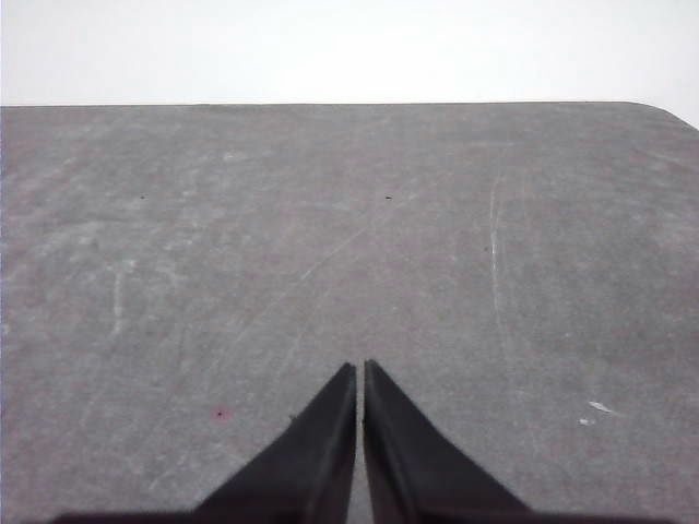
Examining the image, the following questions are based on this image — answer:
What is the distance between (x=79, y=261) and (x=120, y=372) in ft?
0.44

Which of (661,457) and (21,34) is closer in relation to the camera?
(661,457)

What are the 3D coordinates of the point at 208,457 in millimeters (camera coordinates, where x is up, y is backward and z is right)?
(-92, -233, -71)

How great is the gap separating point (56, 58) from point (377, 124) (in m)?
0.44

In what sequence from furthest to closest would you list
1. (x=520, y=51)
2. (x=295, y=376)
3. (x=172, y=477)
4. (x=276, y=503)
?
(x=520, y=51)
(x=295, y=376)
(x=172, y=477)
(x=276, y=503)

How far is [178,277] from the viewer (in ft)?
1.15

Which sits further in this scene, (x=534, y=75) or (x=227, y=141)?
(x=534, y=75)

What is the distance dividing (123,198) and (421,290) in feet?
0.96

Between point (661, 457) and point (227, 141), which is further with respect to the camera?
point (227, 141)

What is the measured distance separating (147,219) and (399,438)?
15.31 inches

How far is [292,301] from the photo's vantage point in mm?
328

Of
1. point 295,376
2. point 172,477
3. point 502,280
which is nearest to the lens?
point 172,477

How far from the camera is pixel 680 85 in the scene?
0.66 m

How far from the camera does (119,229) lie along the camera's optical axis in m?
0.41

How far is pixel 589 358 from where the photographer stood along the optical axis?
0.28 meters

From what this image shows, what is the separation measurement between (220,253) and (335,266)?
9.1 cm

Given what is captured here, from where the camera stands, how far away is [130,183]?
0.48m

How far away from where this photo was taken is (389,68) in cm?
66.4

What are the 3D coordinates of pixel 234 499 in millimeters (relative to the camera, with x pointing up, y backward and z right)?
(-33, -69, -17)

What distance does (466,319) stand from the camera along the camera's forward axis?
12.35 inches

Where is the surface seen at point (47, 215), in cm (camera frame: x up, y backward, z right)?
(3.9, -42.9, -26.9)

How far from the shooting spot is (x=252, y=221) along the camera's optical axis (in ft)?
1.38

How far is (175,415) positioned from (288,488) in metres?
0.20
